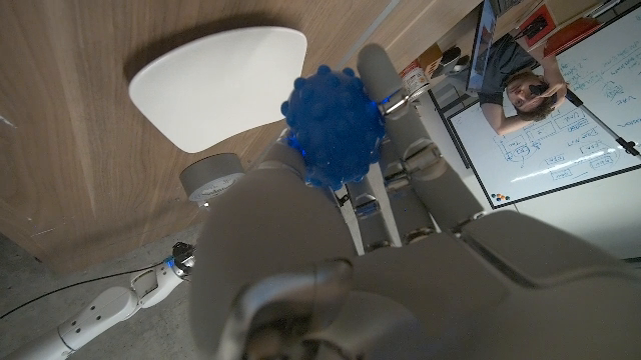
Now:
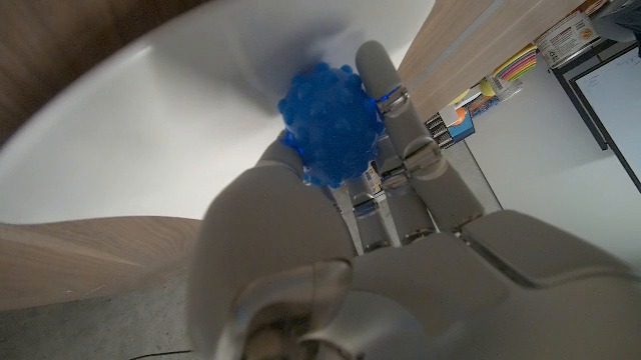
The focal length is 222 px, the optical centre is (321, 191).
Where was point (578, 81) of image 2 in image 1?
[451, 119]
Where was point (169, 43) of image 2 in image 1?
[215, 39]
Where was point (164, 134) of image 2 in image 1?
[194, 73]
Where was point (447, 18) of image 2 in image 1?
[325, 52]
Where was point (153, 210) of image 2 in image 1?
[162, 124]
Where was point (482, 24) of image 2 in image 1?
[348, 60]
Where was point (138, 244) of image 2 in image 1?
[114, 174]
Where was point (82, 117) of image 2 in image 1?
[179, 56]
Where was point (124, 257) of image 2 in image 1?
[95, 187]
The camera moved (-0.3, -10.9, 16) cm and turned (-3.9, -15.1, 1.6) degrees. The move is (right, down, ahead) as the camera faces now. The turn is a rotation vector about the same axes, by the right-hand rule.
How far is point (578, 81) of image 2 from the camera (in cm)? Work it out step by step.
Same point in image 1: (451, 119)
Lens distortion: small, but non-square pixels can throw off triangulation
Estimated depth ≈ 130.5 cm
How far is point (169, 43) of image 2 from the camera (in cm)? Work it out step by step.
Same point in image 1: (215, 39)
Lens distortion: small, but non-square pixels can throw off triangulation
Estimated depth ≈ 6.7 cm
